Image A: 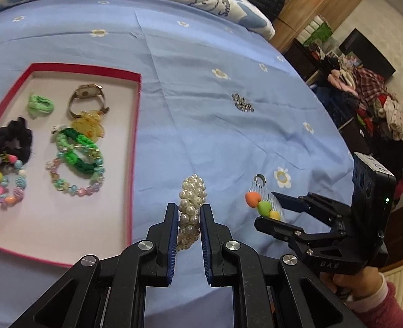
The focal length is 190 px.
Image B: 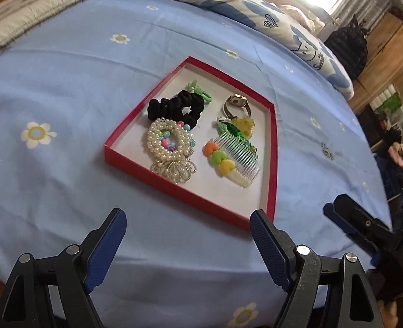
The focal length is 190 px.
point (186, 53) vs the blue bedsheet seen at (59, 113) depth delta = 19.7 cm
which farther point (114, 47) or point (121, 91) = point (114, 47)
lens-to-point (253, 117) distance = 35.7 cm
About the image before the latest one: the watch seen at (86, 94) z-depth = 22.8 cm
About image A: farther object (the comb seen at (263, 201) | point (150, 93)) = point (150, 93)
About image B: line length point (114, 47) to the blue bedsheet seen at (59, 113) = 20.8 cm
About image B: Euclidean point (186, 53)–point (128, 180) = 34.1 cm
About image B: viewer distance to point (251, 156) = 27.4 cm
